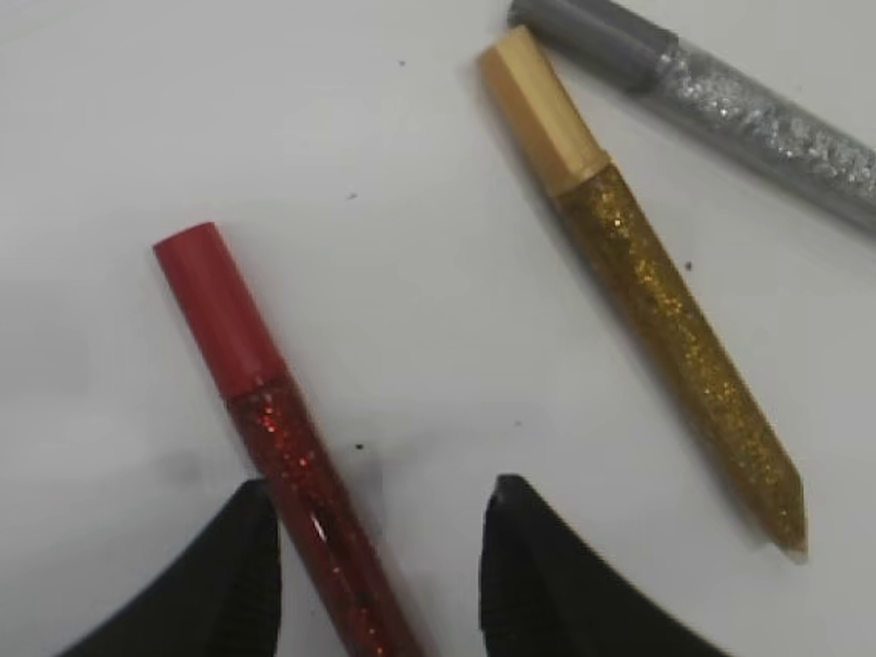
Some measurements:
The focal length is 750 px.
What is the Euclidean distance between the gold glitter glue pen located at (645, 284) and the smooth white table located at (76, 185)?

Estimated: 11 centimetres.

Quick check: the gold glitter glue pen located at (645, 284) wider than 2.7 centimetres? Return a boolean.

False

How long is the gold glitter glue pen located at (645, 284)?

It comes to about 13 centimetres.

